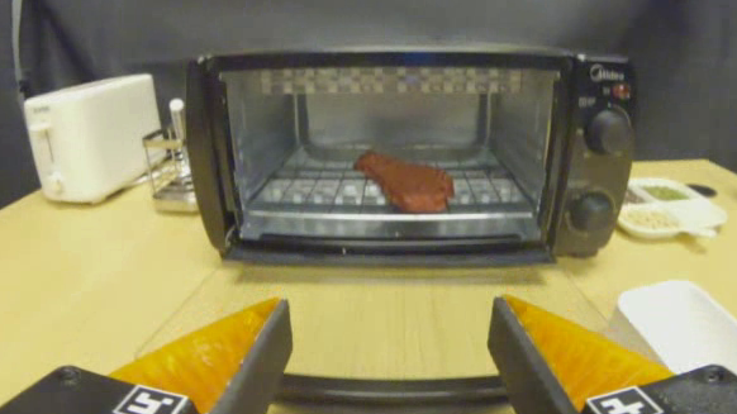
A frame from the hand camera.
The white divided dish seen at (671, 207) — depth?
Approximately 378 millimeters
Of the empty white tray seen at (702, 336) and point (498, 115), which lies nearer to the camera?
The empty white tray seen at (702, 336)
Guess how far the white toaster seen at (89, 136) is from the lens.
Approximately 432 millimeters
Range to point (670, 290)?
Approximately 202 millimeters
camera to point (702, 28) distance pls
Approximately 531 millimeters
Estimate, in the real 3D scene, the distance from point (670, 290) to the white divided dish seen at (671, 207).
Approximately 244 millimeters
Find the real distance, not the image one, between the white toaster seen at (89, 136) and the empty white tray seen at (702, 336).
Approximately 656 millimeters
